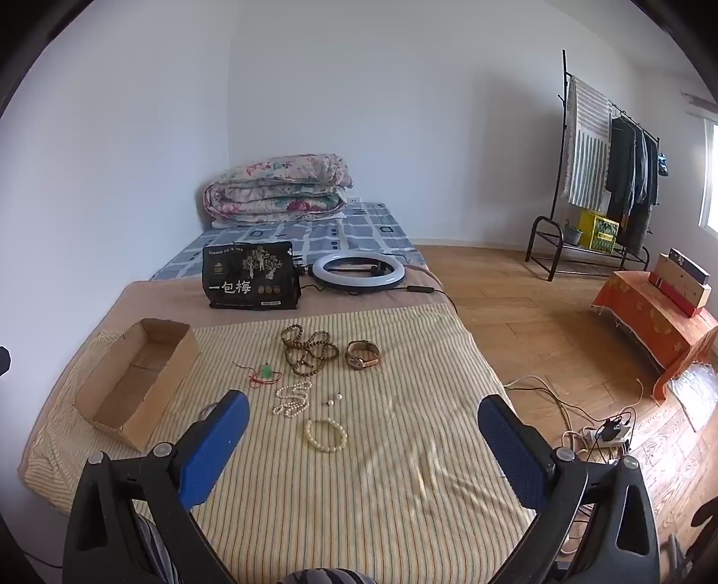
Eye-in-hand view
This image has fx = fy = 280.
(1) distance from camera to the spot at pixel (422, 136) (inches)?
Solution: Approx. 58.5 in.
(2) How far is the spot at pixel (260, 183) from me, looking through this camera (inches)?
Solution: Approx. 45.4 in.
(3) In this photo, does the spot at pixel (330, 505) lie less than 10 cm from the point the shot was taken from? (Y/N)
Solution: N.
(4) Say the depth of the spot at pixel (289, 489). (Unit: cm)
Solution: Approx. 27.9 cm.
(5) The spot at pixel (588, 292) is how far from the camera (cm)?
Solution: Approx. 143.6 cm.
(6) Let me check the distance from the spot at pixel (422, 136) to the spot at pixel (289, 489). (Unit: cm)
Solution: Approx. 187.0 cm.
